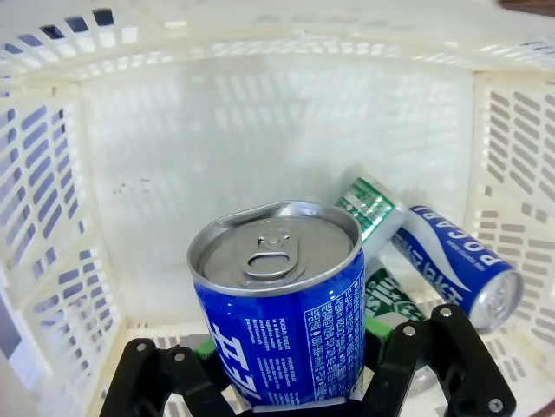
Query: Measure how much further back the green can at (x=373, y=208) is relative to the slim blue metal can at (x=282, y=326). (Unit: cm) Roughly is fine. Reply in plain English.
Result: Around 15 centimeters, I think.
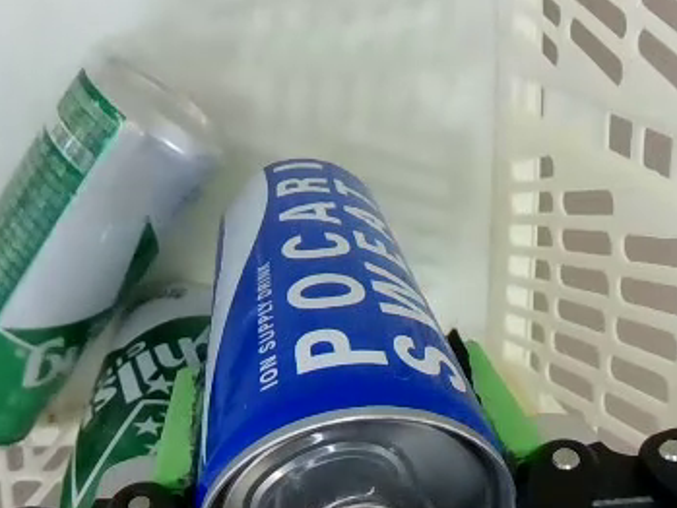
Query: Measure how much further back the spot at pixel (x=355, y=117) is relative to the green can at (x=45, y=260). (Unit: cm) Roughly is fine. Reply in plain English.
Result: Around 5 centimeters, I think.
